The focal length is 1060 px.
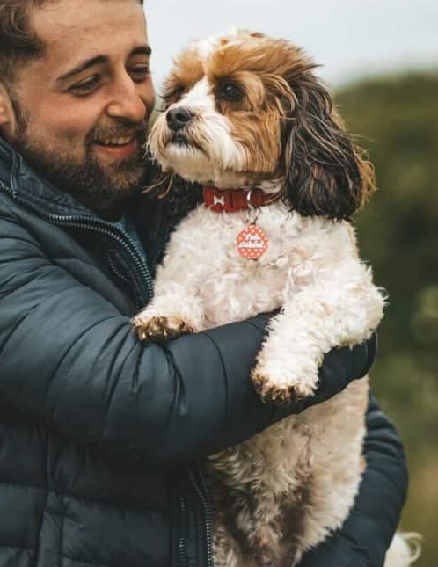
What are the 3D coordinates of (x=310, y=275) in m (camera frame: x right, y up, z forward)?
(0.26, 0.02, 3.00)

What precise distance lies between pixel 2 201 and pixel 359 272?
3.42 ft

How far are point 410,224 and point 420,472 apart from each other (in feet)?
12.4

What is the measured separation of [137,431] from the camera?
2.25m

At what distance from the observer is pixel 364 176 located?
125 inches

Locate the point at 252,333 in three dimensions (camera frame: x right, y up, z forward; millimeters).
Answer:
(80, -118, 2508)

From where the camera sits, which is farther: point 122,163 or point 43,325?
point 122,163

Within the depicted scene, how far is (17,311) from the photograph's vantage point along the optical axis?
2281mm

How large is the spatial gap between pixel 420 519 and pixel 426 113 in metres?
5.75

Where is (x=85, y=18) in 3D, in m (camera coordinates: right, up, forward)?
(-0.35, 0.70, 2.84)

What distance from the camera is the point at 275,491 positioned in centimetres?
302

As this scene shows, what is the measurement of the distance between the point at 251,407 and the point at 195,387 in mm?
182

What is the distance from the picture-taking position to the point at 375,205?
10.4 metres

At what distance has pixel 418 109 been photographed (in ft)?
37.8

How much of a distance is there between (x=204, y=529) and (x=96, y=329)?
55cm

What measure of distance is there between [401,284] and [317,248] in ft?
24.5

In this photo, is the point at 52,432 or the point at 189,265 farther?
the point at 189,265

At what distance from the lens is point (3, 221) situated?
2442 mm

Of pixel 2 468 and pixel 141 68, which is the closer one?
pixel 2 468

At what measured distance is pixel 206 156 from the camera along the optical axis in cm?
303

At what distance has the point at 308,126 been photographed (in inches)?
123
